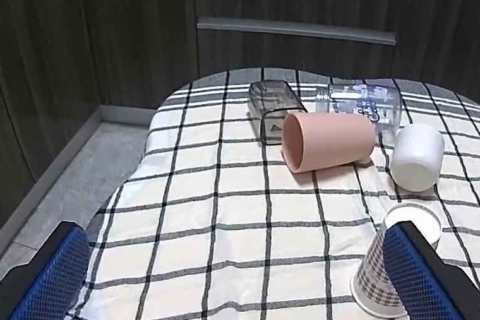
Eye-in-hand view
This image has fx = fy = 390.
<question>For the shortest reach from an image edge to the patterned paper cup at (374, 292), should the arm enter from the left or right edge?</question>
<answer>right</answer>
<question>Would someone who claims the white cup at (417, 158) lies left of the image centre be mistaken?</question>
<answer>yes</answer>
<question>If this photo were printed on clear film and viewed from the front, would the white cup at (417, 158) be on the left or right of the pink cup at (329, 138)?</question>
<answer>right</answer>
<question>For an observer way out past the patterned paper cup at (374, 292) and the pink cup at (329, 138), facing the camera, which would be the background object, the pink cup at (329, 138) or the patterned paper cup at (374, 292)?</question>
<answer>the patterned paper cup</answer>
